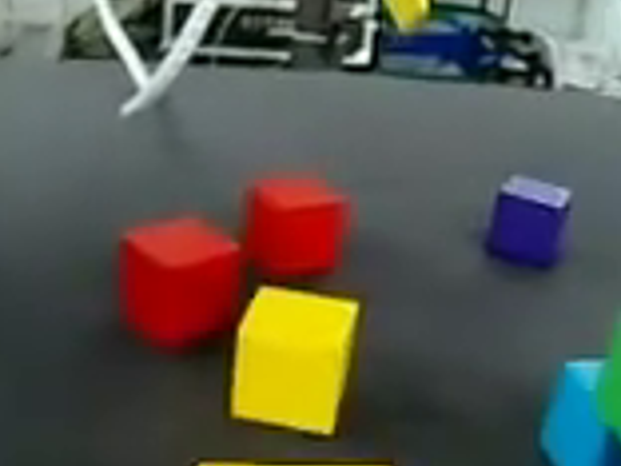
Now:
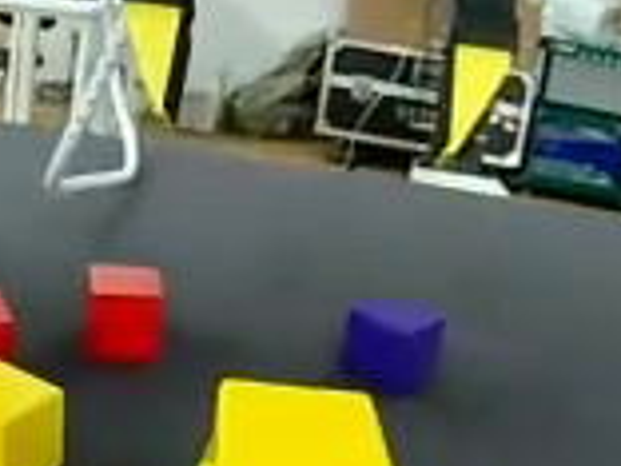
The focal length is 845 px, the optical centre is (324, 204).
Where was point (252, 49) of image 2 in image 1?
out of view
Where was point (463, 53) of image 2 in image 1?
out of view
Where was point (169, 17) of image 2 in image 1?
out of view
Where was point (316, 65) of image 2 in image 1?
out of view
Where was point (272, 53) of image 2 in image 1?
out of view
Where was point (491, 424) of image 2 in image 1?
out of view
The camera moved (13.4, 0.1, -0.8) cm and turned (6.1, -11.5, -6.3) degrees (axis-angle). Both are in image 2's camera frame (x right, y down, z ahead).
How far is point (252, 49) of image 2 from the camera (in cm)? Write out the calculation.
In image 1: out of view, so can't triangulate
Depth by eye ≈ 426.2 cm
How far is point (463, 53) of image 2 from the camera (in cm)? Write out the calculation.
In image 1: out of view, so can't triangulate
Depth by eye ≈ 26.0 cm
